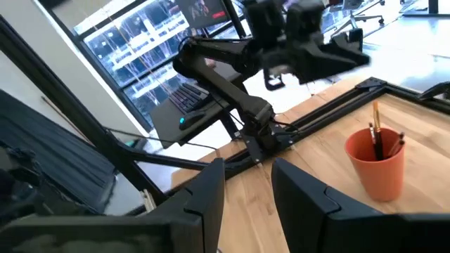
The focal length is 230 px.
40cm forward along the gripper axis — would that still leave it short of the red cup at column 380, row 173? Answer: No
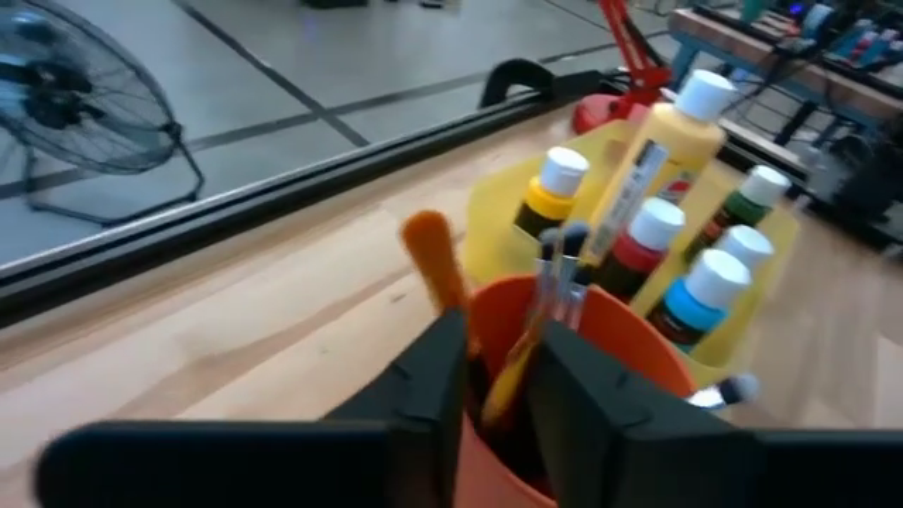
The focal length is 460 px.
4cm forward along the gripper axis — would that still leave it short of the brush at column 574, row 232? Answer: Yes
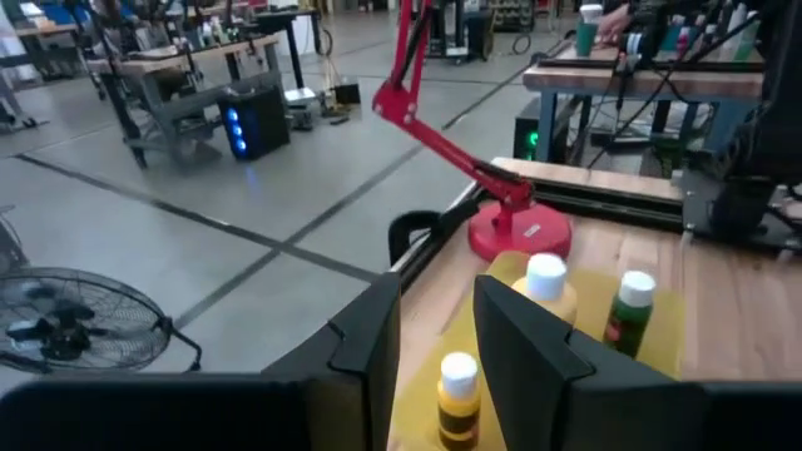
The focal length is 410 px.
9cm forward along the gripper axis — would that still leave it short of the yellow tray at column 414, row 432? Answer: Yes
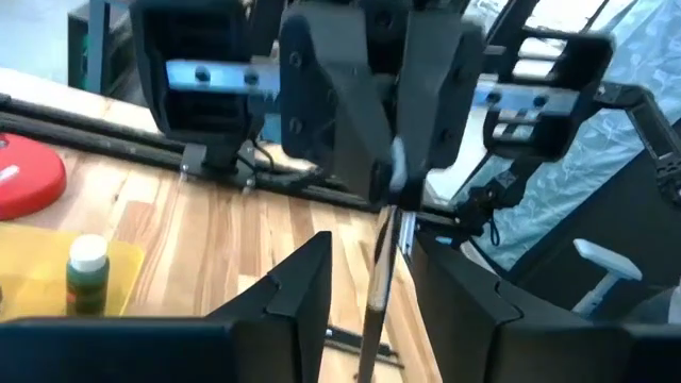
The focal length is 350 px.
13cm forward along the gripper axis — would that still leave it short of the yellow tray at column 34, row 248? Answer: Yes
